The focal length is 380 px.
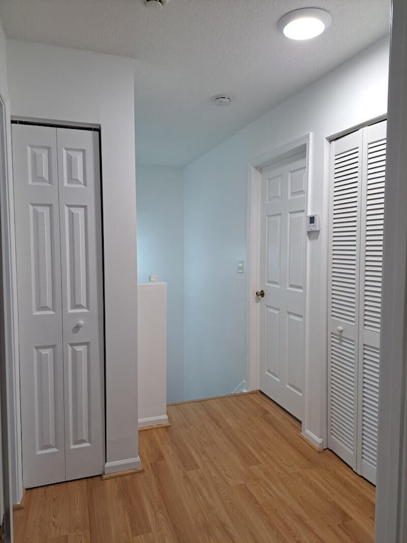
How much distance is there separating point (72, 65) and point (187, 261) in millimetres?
3396

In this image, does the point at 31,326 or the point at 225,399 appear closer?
the point at 31,326

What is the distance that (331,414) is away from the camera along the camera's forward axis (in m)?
2.48

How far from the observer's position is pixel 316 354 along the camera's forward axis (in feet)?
8.45

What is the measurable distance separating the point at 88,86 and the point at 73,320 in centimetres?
130

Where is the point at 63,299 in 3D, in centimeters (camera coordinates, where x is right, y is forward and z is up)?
(-79, 213, -16)

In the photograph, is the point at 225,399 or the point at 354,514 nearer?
the point at 354,514

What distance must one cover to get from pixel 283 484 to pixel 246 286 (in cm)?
171

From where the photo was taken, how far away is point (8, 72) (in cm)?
195

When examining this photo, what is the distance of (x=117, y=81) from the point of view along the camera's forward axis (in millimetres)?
2145

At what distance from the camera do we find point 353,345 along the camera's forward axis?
2.27 m

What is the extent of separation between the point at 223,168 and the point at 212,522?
313cm

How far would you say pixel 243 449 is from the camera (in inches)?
99.3

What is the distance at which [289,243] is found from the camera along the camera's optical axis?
2971 millimetres

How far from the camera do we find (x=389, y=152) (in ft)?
1.97

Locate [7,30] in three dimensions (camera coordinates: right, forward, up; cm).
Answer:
(-97, 187, 119)

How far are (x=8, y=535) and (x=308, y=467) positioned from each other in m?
1.71

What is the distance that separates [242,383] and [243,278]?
3.28ft

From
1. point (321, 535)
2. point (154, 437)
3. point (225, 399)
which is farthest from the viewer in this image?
point (225, 399)

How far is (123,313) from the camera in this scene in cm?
223

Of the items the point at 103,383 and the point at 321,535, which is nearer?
the point at 321,535

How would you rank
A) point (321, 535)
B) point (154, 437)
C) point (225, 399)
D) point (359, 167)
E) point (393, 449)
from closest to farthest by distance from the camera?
point (393, 449)
point (321, 535)
point (359, 167)
point (154, 437)
point (225, 399)

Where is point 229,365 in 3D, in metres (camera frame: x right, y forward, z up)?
(0.27, 3.91, -0.97)
